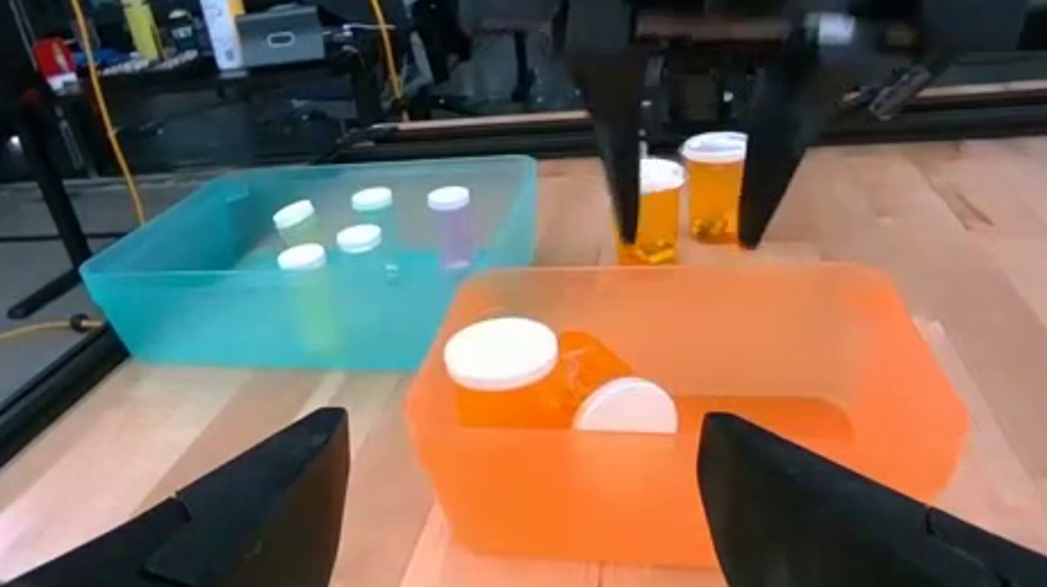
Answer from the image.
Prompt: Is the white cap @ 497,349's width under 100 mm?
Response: Yes.

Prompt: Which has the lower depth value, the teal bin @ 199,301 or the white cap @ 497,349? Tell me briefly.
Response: The white cap, it seems.

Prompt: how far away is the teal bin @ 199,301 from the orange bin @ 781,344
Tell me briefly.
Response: Around 314 mm.

